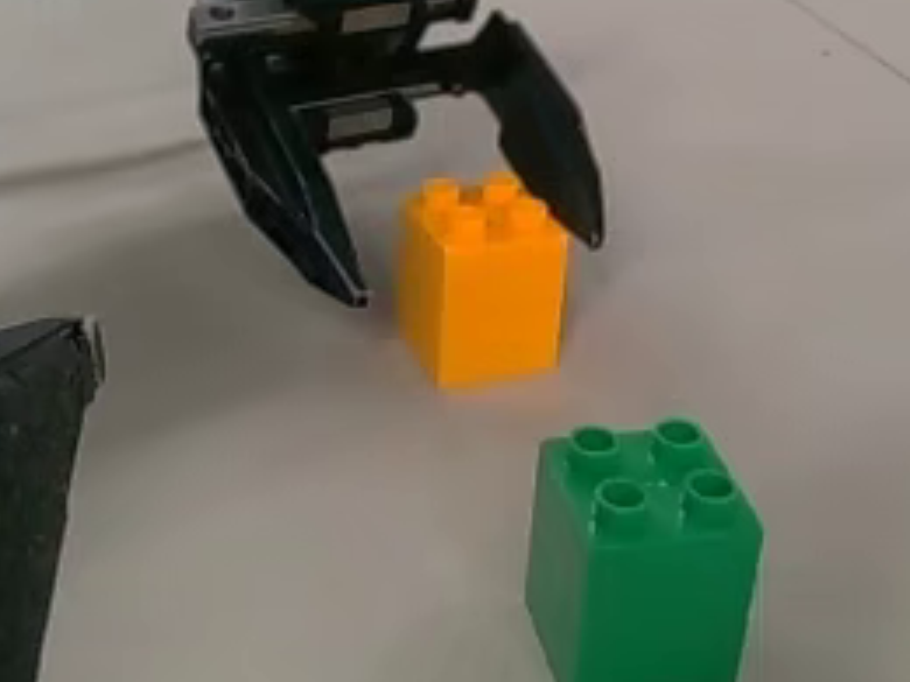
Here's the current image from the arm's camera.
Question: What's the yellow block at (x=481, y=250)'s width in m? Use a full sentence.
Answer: The yellow block at (x=481, y=250) is roughly 0.039 m across.

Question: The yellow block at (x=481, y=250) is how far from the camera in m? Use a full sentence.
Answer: The camera depth at the yellow block at (x=481, y=250) is 0.314 m.

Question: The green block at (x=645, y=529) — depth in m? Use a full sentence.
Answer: From where the picture was taken, the green block at (x=645, y=529) is about 0.229 m away.

